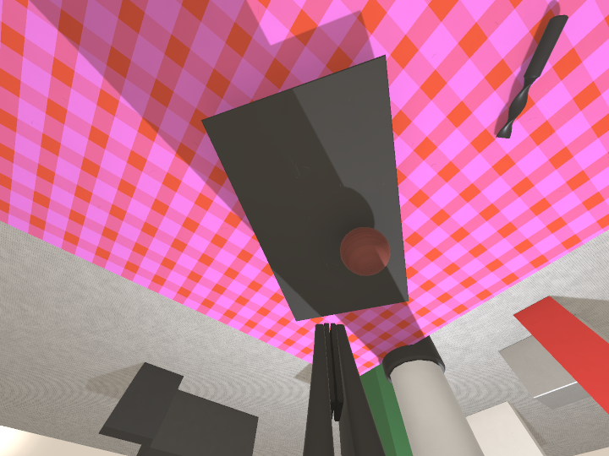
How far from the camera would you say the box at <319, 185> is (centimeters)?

18.8 cm.

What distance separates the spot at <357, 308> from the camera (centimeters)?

26.2 cm.

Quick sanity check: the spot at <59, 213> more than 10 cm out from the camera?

Yes.

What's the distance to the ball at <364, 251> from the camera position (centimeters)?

17.4 cm.

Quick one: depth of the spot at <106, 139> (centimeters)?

19.9 cm.

